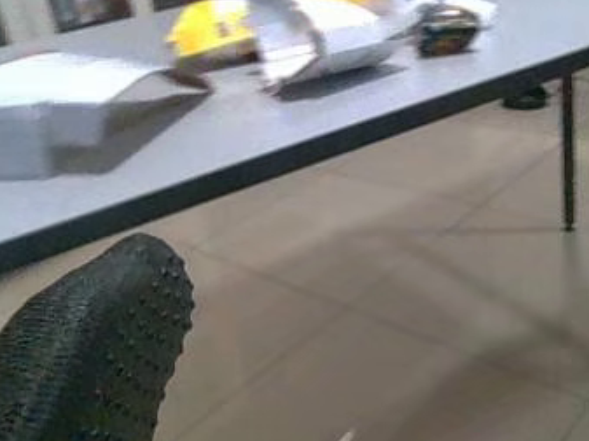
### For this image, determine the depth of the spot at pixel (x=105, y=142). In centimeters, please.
Estimated at 54.7 cm.

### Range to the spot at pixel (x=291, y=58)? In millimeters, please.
I'd say 590 mm.

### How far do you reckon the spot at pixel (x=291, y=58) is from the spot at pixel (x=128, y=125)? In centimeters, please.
approx 14.2 cm

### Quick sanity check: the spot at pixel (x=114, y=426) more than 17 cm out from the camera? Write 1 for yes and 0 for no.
0

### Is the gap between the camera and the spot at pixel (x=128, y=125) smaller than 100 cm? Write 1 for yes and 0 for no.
1

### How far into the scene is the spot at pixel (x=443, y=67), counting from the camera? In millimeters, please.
604 mm.

